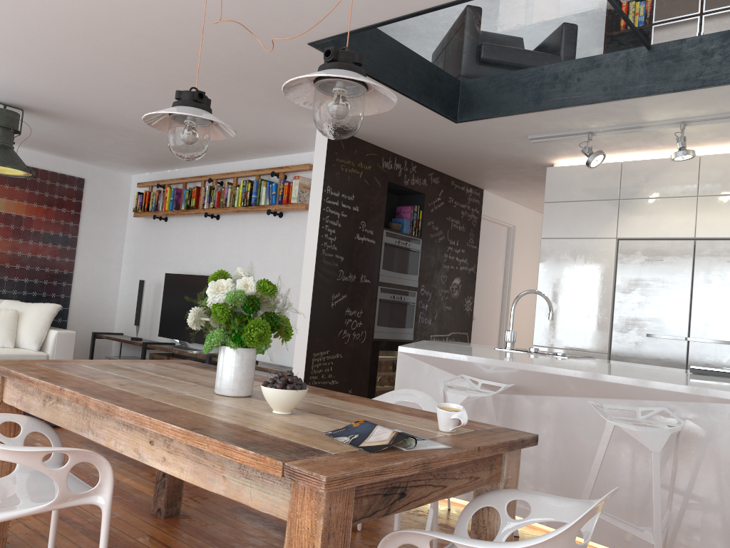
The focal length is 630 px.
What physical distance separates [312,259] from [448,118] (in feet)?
4.92

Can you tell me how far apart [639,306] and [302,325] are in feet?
8.57

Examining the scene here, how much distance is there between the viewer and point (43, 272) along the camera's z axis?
727 centimetres

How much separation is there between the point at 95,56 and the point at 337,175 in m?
1.96

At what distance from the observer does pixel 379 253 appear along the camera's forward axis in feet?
18.4

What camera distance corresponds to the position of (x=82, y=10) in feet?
11.0

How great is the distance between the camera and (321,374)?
16.7ft

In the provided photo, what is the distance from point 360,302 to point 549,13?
276 centimetres

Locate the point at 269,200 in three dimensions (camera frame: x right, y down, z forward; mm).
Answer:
(-908, -697, 6029)

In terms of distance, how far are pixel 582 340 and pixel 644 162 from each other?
1471 millimetres

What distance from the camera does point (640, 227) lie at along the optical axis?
489cm

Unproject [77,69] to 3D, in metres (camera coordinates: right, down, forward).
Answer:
(-1.95, -1.38, 4.28)

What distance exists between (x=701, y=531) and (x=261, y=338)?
2118 millimetres

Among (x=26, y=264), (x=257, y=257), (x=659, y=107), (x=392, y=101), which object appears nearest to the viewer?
(x=392, y=101)

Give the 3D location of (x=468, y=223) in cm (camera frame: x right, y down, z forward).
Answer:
(110, -53, 671)

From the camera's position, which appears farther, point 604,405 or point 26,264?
point 26,264

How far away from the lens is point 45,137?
6414 millimetres

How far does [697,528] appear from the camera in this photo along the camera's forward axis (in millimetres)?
2761

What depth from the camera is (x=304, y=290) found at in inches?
199

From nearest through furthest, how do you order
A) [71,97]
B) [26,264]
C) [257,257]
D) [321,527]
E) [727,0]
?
1. [321,527]
2. [727,0]
3. [71,97]
4. [257,257]
5. [26,264]

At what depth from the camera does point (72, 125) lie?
581cm

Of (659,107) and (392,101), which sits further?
(659,107)
